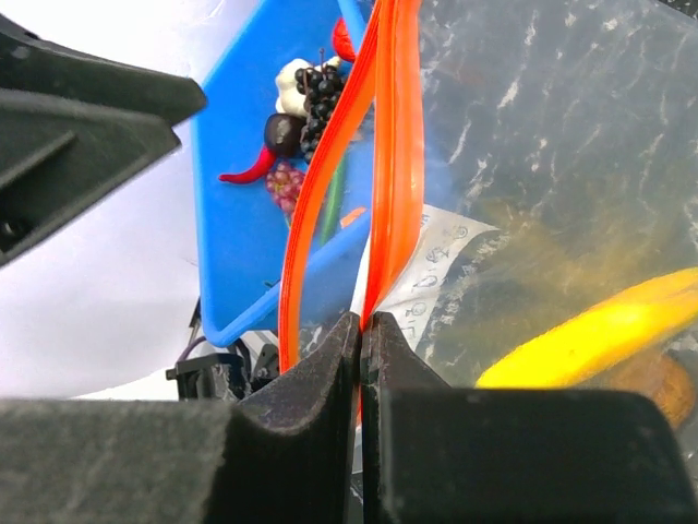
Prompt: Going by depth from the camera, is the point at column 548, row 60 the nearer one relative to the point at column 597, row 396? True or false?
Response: false

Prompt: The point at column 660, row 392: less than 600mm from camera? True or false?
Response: true

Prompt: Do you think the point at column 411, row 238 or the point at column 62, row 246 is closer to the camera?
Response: Checking the point at column 411, row 238 against the point at column 62, row 246, the one with less depth is the point at column 411, row 238.

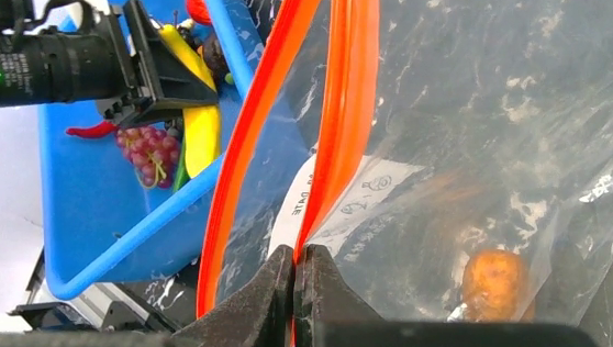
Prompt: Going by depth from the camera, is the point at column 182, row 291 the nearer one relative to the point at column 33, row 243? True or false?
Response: true

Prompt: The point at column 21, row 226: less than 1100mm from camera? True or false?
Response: true

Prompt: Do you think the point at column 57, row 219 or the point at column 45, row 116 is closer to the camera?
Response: Checking the point at column 57, row 219 against the point at column 45, row 116, the one with less depth is the point at column 57, row 219.

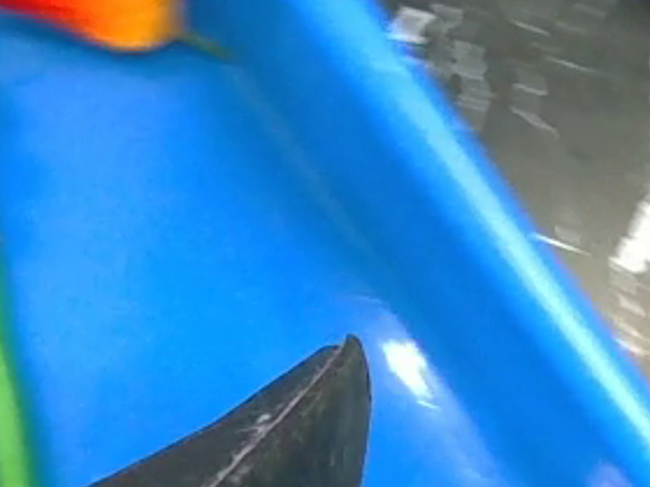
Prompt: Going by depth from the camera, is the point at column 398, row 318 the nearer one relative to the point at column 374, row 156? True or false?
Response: false

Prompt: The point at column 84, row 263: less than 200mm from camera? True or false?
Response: false

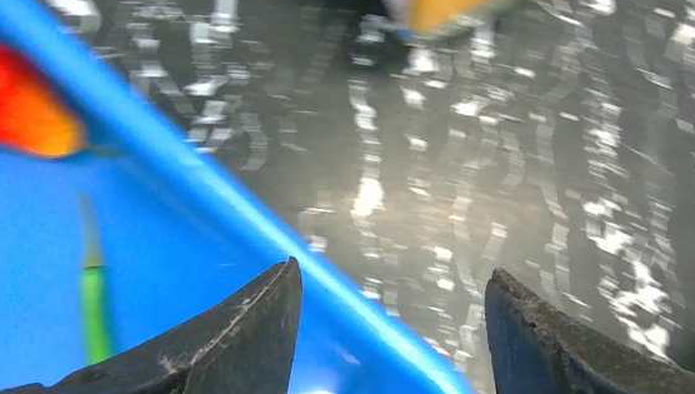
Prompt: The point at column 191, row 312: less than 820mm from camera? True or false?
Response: true

